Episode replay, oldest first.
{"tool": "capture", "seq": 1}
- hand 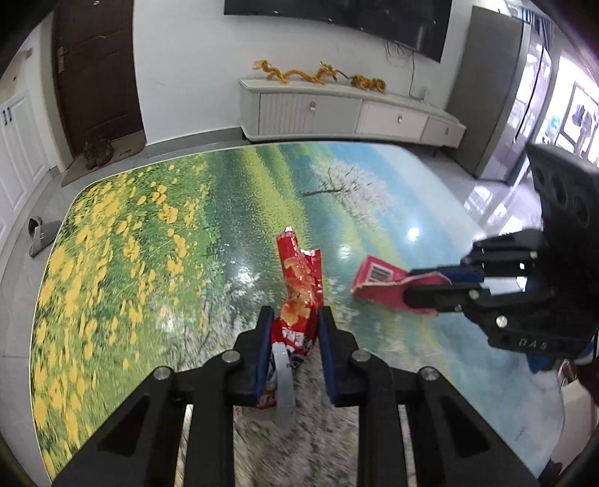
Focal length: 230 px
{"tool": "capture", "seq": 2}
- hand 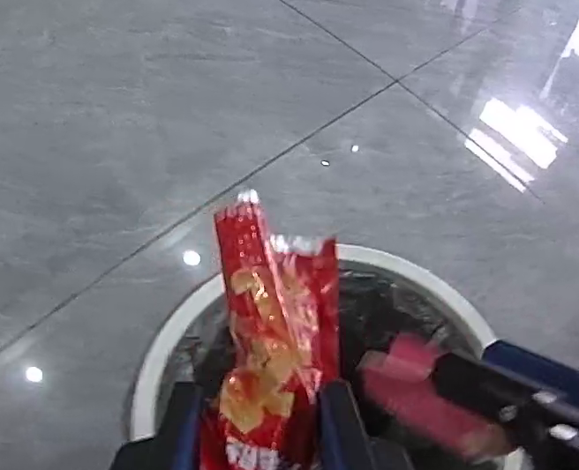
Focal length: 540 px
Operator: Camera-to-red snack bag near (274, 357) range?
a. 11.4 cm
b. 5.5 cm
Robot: a. 11.4 cm
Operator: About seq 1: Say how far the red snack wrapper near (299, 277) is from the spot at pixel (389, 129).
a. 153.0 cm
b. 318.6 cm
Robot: a. 153.0 cm
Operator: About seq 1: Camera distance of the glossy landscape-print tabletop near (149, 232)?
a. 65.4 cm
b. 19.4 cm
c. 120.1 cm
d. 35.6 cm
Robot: b. 19.4 cm
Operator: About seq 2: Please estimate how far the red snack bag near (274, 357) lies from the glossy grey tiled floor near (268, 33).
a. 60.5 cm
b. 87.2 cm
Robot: b. 87.2 cm
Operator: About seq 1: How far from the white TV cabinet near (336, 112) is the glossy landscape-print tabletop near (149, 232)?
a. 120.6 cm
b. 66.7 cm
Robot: a. 120.6 cm
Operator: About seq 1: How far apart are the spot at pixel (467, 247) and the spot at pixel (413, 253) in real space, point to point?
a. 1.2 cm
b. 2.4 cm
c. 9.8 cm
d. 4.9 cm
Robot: c. 9.8 cm
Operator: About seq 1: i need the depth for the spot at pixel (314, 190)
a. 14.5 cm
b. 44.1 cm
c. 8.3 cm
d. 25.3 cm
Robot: d. 25.3 cm
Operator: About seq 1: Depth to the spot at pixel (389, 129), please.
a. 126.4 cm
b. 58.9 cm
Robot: a. 126.4 cm
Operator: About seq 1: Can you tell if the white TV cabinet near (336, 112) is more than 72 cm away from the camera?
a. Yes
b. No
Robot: a. Yes
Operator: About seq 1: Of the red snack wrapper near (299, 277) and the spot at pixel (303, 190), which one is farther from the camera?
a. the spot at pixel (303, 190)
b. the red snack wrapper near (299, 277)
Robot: a. the spot at pixel (303, 190)
